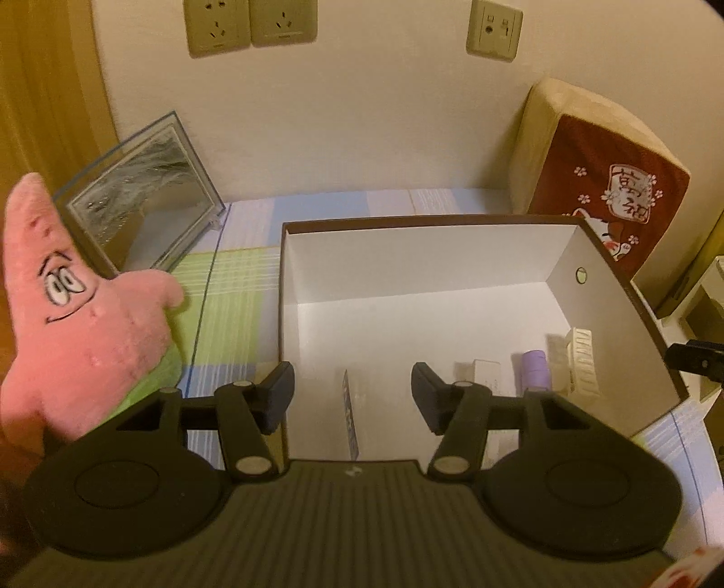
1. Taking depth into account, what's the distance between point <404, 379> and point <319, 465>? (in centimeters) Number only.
28.3
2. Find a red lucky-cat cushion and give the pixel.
<607, 199>
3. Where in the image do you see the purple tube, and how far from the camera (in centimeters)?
<535, 370>, 30.6 cm
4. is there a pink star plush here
Yep
